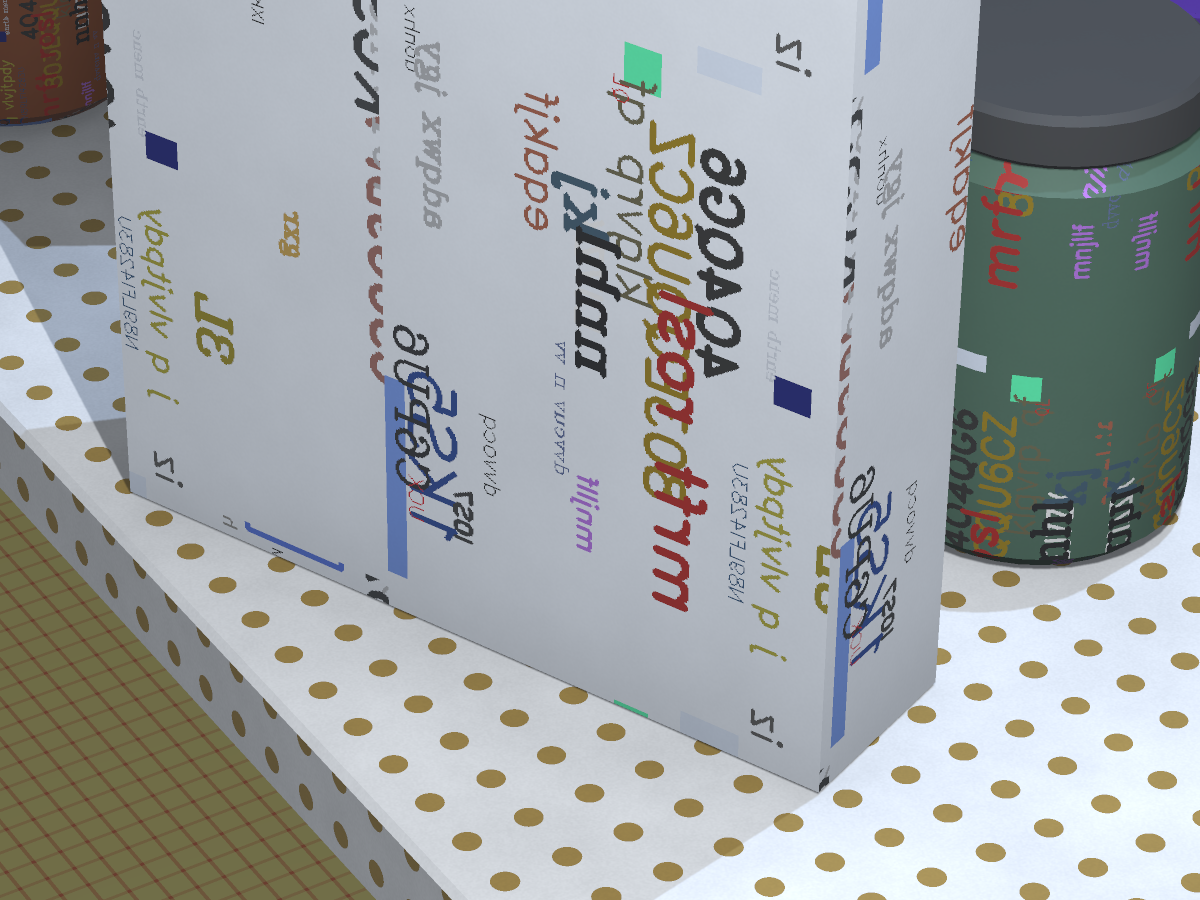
* **which nearer the surface at x=482, y=246 or the surface at x=105, y=116:** The surface at x=482, y=246.
* **the surface at x=586, y=316 to the jar seen at x=1077, y=280 straight line:** 132 mm.
* **distance from camera to the jar seen at x=1077, y=280:** 1117 mm.
* **the surface at x=105, y=116 to the surface at x=838, y=407 straight line:** 392 mm.
* **direct distance the surface at x=482, y=246–the surface at x=1092, y=498:** 184 mm.
* **the surface at x=200, y=159 to the surface at x=598, y=528 straight line:** 135 mm.
